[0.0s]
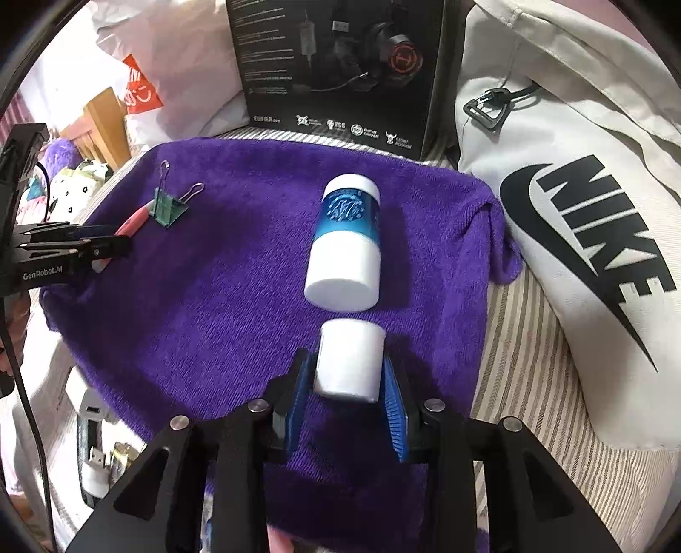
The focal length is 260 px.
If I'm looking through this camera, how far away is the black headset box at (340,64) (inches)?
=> 6.4
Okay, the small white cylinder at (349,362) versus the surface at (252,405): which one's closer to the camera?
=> surface at (252,405)
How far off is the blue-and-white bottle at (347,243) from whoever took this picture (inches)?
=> 4.7
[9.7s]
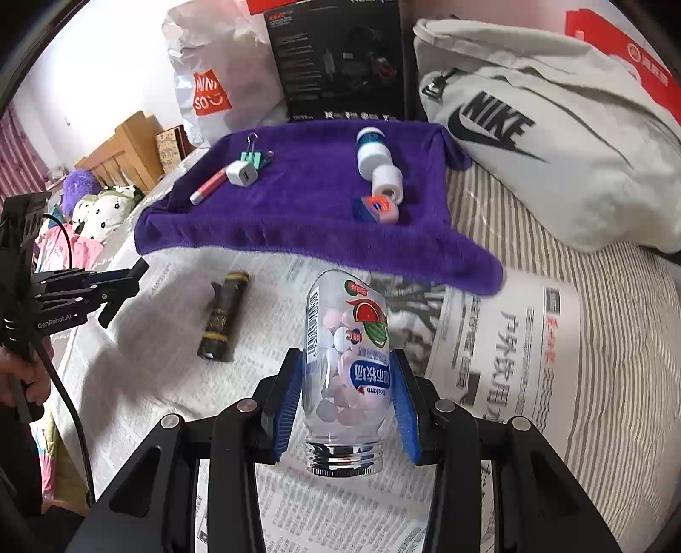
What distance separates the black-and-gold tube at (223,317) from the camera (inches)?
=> 7.3
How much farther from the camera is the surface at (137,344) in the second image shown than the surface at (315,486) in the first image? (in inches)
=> 3.7
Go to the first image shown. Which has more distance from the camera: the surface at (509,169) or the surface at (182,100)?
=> surface at (182,100)
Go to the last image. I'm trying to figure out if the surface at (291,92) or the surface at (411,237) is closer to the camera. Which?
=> surface at (411,237)
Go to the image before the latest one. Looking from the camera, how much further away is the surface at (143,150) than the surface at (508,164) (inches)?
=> 5.9
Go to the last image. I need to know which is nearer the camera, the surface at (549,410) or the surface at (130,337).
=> surface at (549,410)
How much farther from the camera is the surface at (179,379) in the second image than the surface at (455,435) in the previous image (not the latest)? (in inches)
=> 4.2
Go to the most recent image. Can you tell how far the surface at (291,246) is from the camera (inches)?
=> 8.4
